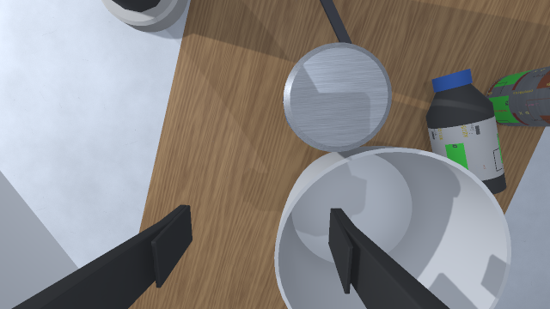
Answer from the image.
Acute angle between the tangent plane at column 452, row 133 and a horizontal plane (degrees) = 48
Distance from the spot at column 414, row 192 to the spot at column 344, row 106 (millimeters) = 173
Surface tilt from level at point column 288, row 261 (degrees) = 84
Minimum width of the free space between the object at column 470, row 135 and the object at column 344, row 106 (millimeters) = 77
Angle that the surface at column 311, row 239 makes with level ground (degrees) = 0
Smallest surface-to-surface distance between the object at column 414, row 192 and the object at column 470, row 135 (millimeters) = 18
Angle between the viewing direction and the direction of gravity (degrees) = 8
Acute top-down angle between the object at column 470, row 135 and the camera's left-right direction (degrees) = 74
